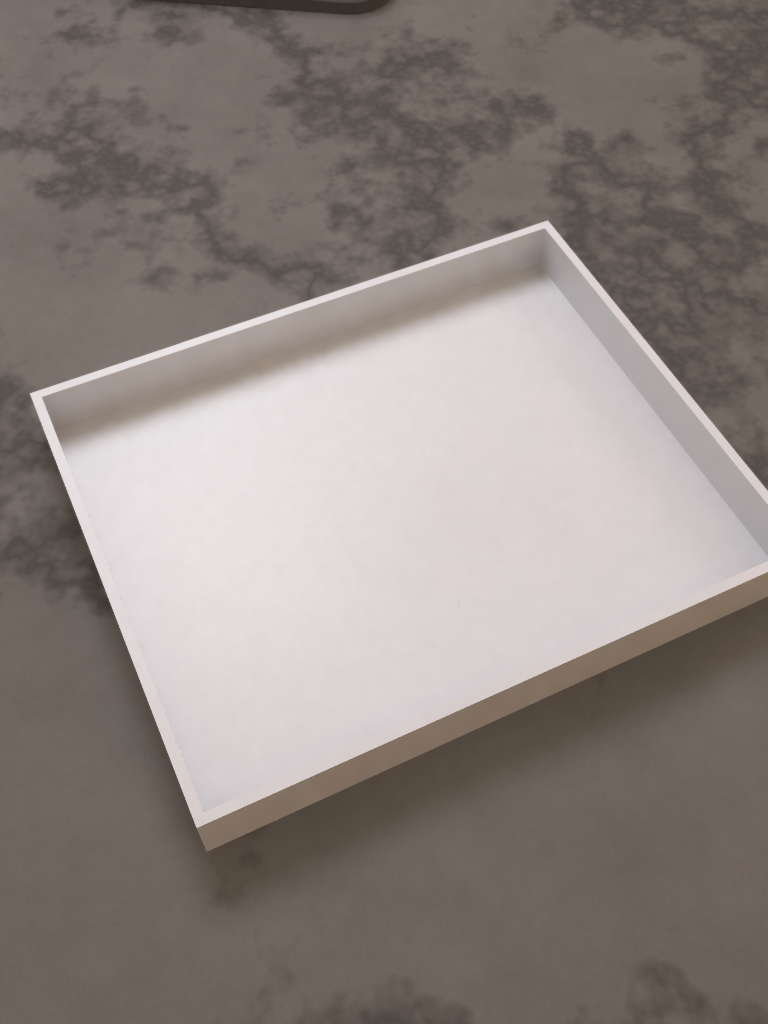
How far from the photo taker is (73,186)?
510 millimetres

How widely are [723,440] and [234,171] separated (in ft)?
0.862

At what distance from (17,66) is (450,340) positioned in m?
0.286

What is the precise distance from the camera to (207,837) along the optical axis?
0.330 metres

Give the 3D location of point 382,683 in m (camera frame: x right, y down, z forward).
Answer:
(-0.001, 0.057, 0.368)

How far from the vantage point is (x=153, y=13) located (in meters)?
0.587

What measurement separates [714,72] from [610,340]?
20.8 cm

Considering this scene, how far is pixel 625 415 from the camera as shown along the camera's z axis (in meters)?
0.432

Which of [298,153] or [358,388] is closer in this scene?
[358,388]

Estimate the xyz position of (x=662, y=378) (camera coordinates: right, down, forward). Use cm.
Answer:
(10.6, -5.1, 41.9)

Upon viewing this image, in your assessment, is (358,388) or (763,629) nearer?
(763,629)

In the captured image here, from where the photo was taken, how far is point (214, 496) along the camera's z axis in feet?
1.344

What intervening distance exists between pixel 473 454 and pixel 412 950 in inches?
7.16

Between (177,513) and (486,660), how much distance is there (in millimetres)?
126

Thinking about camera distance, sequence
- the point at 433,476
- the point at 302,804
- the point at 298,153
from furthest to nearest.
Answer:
the point at 298,153
the point at 433,476
the point at 302,804

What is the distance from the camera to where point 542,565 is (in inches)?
15.50

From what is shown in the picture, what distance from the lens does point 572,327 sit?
1.503ft

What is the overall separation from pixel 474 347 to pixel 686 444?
3.71 inches

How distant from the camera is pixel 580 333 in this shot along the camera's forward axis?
0.456m

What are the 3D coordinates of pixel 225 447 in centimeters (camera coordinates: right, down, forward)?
(-6.1, -2.5, 42.2)

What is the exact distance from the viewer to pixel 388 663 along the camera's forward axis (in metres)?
0.372

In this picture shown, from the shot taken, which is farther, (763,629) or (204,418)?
(204,418)

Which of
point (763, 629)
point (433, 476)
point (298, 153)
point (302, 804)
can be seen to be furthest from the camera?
point (298, 153)
